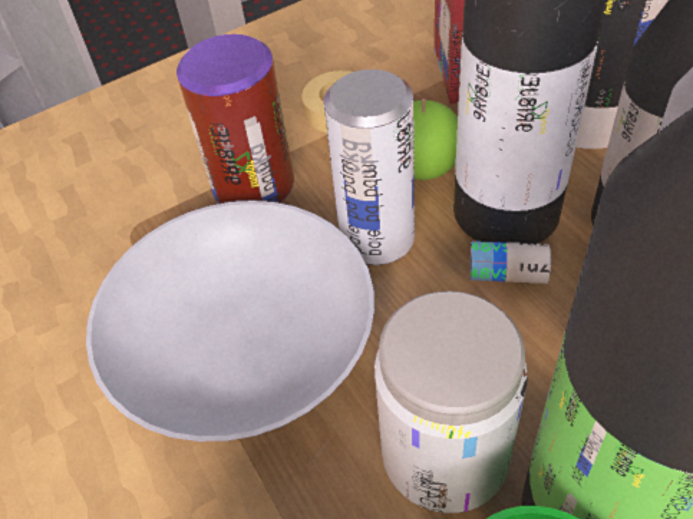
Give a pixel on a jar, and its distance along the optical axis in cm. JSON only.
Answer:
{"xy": [449, 399], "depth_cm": 32.3}

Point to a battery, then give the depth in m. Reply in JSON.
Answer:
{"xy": [510, 263], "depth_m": 0.484}

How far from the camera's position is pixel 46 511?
0.42 meters

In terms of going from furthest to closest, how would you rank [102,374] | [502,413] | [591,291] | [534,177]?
[534,177] → [102,374] → [502,413] → [591,291]

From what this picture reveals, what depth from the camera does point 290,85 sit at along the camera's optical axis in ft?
2.17

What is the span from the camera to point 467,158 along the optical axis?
480 millimetres

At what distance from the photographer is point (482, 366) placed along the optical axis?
332 mm

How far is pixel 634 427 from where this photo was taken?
252mm

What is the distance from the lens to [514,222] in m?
0.50

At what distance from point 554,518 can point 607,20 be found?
0.34 meters

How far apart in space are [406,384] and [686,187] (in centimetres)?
16.3

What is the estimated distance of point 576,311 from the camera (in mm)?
265

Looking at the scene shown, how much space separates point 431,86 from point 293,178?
0.16m

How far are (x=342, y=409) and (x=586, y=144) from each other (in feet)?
0.94

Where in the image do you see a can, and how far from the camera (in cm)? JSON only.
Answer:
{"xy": [237, 118], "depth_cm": 48.5}

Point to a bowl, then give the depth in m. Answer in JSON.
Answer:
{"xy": [230, 321], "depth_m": 0.493}

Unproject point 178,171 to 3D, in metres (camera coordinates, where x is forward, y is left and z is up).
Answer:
(0.600, 0.139, 0.073)

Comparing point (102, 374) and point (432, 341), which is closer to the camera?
point (432, 341)

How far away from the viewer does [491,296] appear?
497 mm

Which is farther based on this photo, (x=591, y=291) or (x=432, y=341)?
(x=432, y=341)

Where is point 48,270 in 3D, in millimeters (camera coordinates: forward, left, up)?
(542, 225, -8)
